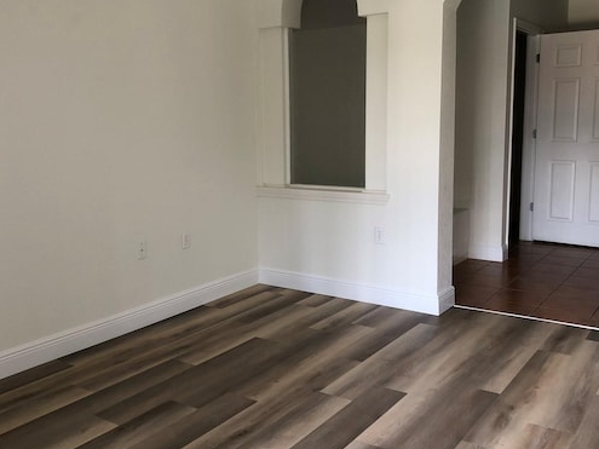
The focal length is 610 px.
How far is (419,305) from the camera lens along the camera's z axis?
4192mm

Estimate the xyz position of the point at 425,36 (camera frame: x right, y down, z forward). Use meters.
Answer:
(0.80, -1.20, 3.92)

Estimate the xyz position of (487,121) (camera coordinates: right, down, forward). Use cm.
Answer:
(168, -93, 556)

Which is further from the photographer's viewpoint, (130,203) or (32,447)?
(130,203)

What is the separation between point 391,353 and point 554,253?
10.3 feet

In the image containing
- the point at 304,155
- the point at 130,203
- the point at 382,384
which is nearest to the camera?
the point at 382,384

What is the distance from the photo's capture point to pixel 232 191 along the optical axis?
179 inches

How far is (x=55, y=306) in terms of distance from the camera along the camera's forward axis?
3323 millimetres

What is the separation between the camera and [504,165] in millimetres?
5572

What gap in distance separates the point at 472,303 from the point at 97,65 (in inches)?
115

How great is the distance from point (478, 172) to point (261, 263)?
223 cm

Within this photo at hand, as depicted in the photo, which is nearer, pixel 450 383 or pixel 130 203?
pixel 450 383

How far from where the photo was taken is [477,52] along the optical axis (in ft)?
18.2

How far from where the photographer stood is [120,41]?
3.50m

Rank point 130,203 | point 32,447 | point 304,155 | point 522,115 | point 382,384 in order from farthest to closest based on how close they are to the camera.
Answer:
point 522,115
point 304,155
point 130,203
point 382,384
point 32,447

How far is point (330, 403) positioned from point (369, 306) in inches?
58.8

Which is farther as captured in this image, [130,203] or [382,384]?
[130,203]

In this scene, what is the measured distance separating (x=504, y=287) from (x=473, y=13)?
97.2 inches

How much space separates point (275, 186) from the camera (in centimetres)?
474

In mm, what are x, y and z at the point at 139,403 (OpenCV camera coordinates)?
(-750, 839, 2873)

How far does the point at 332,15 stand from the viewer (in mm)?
5359

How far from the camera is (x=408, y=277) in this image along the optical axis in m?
4.23

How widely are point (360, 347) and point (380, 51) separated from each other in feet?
6.54
